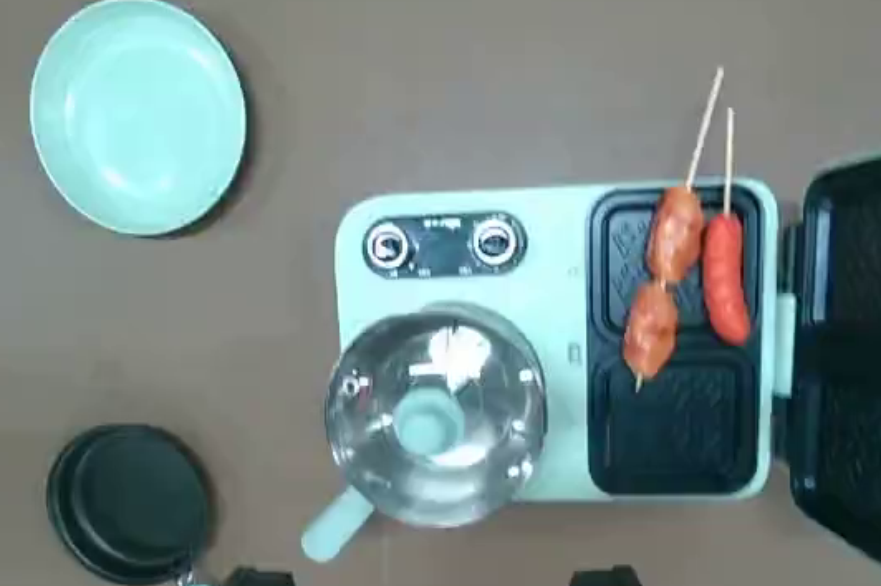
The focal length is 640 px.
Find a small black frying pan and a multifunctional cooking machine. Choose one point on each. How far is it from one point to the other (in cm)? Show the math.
Small black frying pan: pixel (129, 502), depth ≈ 62.7 cm
Multifunctional cooking machine: pixel (555, 348), depth ≈ 52.3 cm
Gap across the image ≈ 43.2 cm
Depth gap = 62.7 - 52.3 = 10.4 cm
Total distance = √(gap across the image² + depth gap²) = √(43.2² + 10.4²) = 44.4 cm
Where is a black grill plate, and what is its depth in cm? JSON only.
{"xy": [678, 424], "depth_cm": 52.2}
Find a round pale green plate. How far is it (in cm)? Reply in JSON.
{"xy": [139, 118], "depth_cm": 57.1}
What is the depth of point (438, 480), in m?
0.457
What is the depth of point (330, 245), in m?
0.578
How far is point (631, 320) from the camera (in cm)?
50.1
